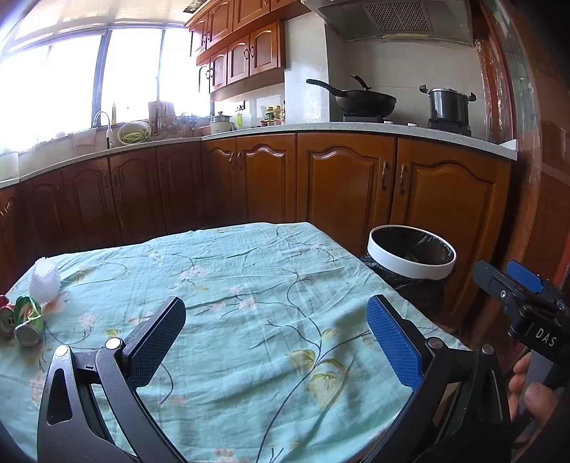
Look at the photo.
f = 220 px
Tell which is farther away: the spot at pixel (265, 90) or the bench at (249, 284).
The spot at pixel (265, 90).
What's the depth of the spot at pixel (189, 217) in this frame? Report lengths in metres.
1.635 metres.
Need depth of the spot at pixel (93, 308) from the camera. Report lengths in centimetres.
24.7 centimetres.
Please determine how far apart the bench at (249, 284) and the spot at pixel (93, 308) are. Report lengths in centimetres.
26.7 centimetres.
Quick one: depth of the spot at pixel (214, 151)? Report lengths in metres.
1.425 metres.
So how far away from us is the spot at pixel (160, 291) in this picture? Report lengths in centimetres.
30.7 centimetres.
